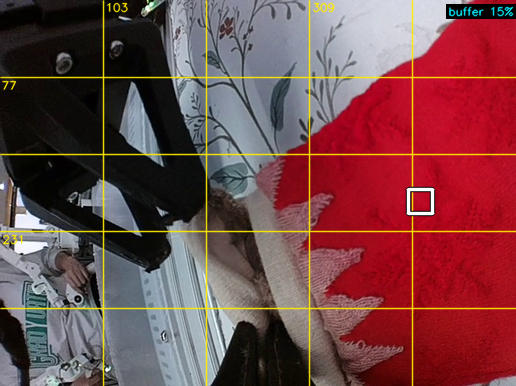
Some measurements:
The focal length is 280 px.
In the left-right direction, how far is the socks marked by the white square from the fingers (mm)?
right 38 mm
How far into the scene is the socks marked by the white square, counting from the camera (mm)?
60 mm
